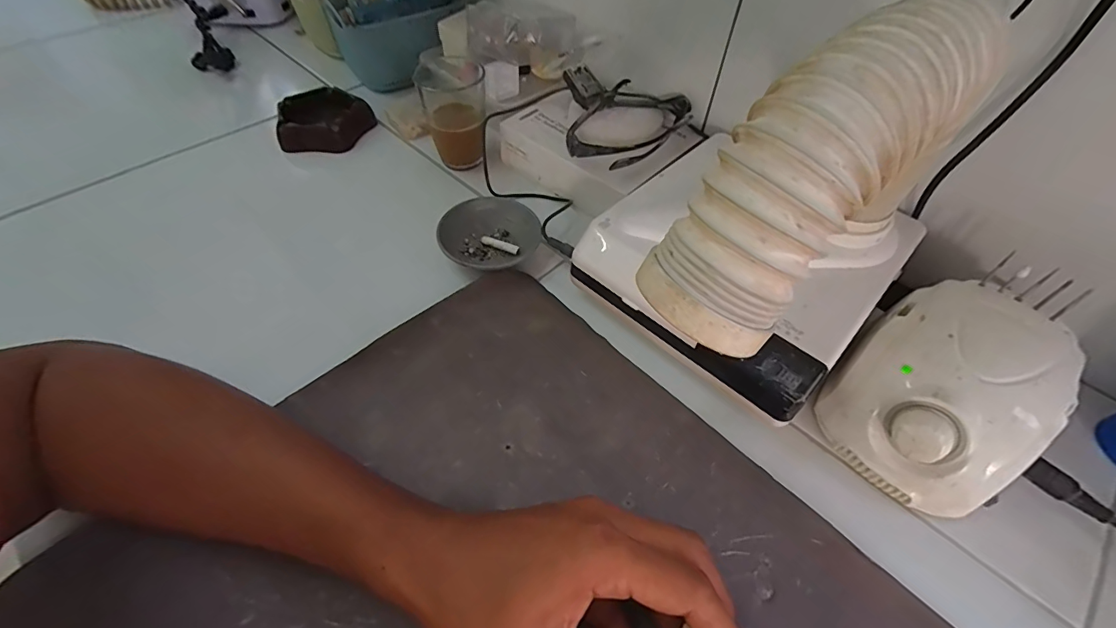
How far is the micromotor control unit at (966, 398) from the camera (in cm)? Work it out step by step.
Edges: (1032, 307), (873, 485)
Physical span ≈ 15.4 cm
Span in the image = √((1032 − 873)² + (485 − 307)²) = 239 px
Focal length ≈ 470 px
Depth = focal length × physical span ÷ span in the image = 470 × 15.4 ÷ 239 = 30.3 cm
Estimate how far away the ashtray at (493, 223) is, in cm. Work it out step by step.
Edges: (435, 233), (542, 233)
Physical span ≈ 9.5 cm
Span in the image = 542 − 435 = 107 px
Depth = focal length × physical span ÷ span in the image = 470 × 9.5 ÷ 107 = 41.7 cm
